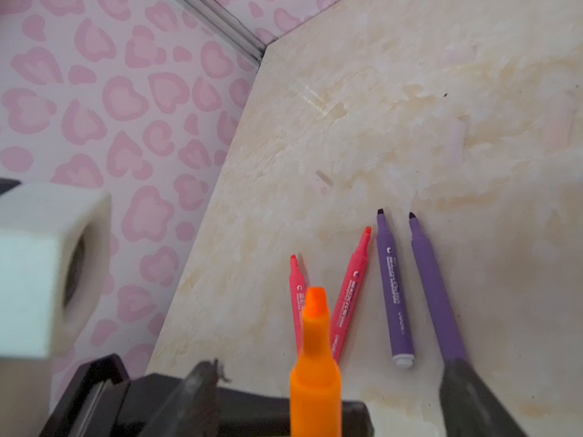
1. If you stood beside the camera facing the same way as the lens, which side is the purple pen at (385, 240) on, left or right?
right
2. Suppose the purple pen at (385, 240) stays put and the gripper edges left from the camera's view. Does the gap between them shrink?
no
